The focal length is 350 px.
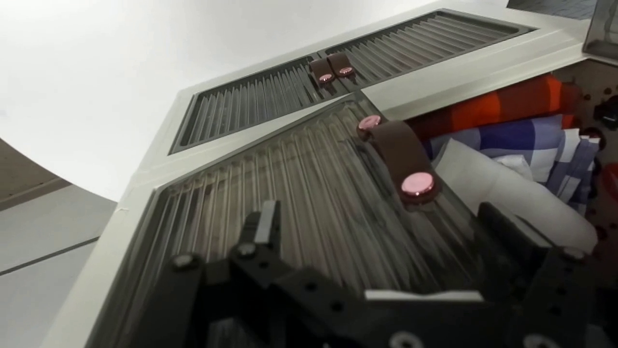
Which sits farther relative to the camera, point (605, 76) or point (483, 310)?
point (605, 76)

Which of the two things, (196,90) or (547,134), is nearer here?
(547,134)

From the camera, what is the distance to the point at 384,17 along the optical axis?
570mm

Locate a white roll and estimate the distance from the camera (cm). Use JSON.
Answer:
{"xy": [512, 194], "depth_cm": 29.0}

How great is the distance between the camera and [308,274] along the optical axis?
0.316 feet

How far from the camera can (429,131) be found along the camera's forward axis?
0.33m

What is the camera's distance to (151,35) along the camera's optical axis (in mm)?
531

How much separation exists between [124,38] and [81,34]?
0.191 ft

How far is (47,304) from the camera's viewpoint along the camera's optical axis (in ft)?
2.48

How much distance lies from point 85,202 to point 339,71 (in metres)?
1.11

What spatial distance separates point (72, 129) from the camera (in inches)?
23.35

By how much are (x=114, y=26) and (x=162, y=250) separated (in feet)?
1.40

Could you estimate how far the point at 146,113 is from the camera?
59.2 centimetres

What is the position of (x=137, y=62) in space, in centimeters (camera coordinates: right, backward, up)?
(-26.5, -54.9, 17.3)

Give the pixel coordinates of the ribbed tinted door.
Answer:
(290, 183)

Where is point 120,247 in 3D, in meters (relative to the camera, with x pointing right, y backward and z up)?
(-0.133, -0.251, -0.051)

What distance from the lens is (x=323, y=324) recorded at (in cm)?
8.0

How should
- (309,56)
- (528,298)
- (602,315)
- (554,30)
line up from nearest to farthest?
(528,298)
(602,315)
(554,30)
(309,56)

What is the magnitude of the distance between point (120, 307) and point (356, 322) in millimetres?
178
